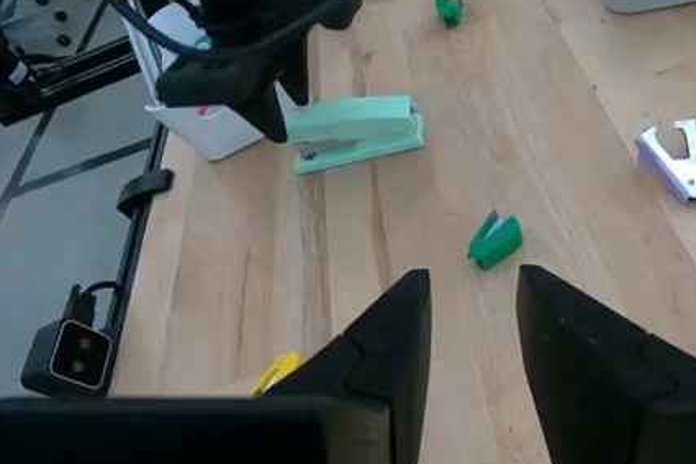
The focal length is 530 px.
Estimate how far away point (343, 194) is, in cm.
44.0
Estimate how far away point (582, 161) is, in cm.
38.4
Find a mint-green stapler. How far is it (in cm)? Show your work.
Location: (357, 128)
Opposite edges: (291, 143), (420, 113)
Span in the image = sqrt((420 - 291)^2 + (143 - 113)^2) = 132 px
True span: about 10.8 cm
Distance = focal length * true span / span in the image = 530 * 10.8 / 132 = 43.4 cm
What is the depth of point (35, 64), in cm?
72.9
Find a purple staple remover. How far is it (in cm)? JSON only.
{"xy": [685, 171], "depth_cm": 33.6}
